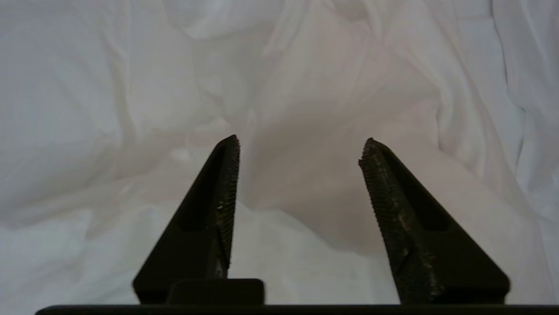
Query: Which is farther away in this picture, the spot at (254, 269) or the spot at (52, 253)?
Result: The spot at (52, 253)
Query: Need depth of the spot at (47, 290) from the camera.
Result: 0.25 meters
Query: Depth reading at the spot at (38, 273)?
Result: 0.25 meters
Query: For this photo, is the spot at (243, 235) or the spot at (16, 245) closer to the camera?
Result: The spot at (243, 235)
Query: What distance separates the spot at (306, 292) from the camera?
Result: 0.21 meters
Query: Distance of the spot at (47, 290) relative to the spot at (52, 253)?
Result: 0.03 meters
